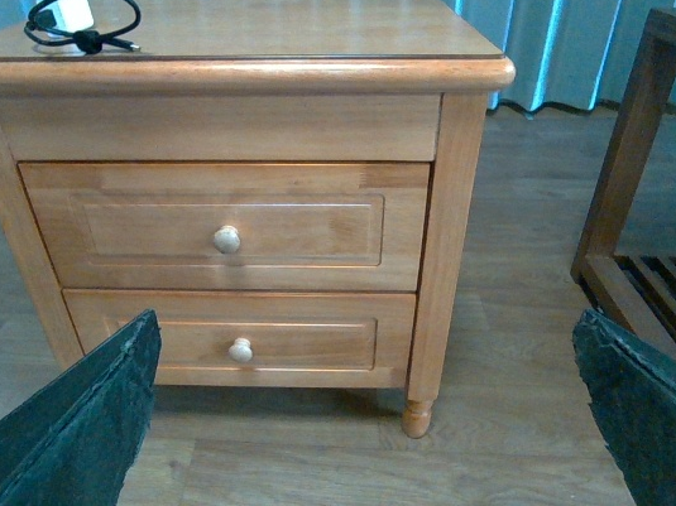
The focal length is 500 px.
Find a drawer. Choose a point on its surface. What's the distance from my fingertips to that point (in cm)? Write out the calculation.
Where the fingertips would meet: pixel (356, 322), depth ≈ 10.0 cm
Drawer: pixel (336, 227), depth ≈ 47.3 cm
Forward = object depth − fingertip depth = 47.3 − 10.0 = 37.3 cm
Right of the fingertips ≈ 1.1 cm
Down from the fingertips ≈ -0.5 cm
Total distance = √(forward² + right² + down²) = √(37.3² + 1.1² + (-0.5)²) = 37.3 cm
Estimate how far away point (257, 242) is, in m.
0.483
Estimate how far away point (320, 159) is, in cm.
43.7
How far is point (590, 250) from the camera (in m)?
0.870
